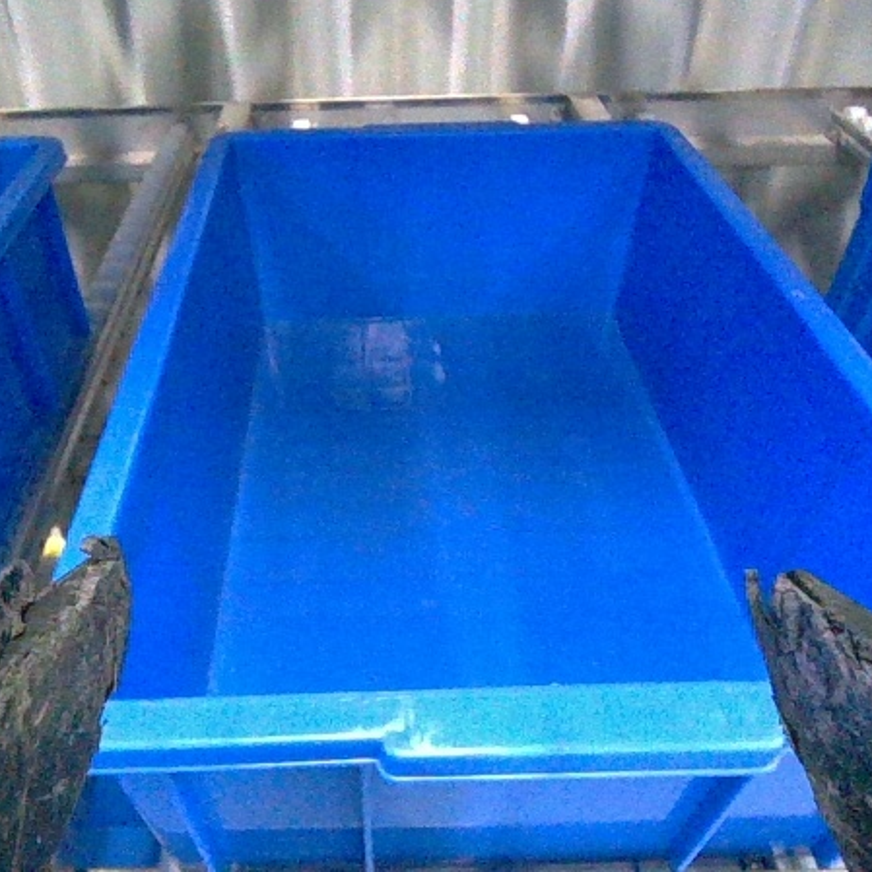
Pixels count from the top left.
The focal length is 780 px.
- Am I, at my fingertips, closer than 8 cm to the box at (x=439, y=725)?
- no
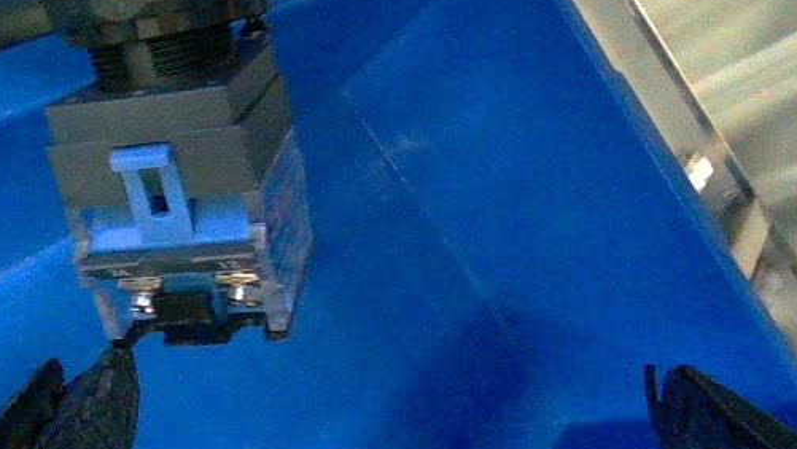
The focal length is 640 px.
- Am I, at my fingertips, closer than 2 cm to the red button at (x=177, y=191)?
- no
